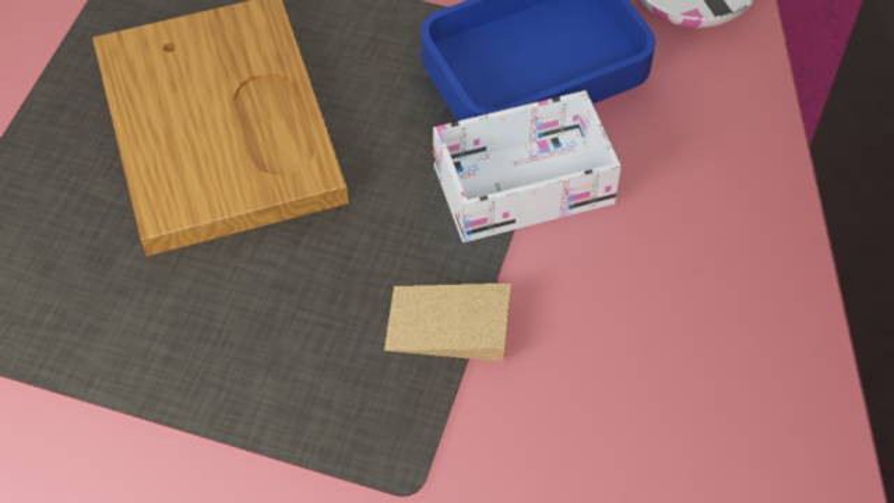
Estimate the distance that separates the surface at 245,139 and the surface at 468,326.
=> ~20.6 cm.
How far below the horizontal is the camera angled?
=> ~57 deg.
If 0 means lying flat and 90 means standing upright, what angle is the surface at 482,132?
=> ~90 deg.
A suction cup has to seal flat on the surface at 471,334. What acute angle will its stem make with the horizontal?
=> ~77 deg.
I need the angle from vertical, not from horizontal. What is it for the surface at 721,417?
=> ~90 deg.
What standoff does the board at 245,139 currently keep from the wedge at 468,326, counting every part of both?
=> ~7.2 cm.
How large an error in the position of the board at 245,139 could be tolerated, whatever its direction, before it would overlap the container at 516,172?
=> ~6.3 cm.
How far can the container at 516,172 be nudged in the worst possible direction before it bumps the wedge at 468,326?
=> ~3.8 cm.
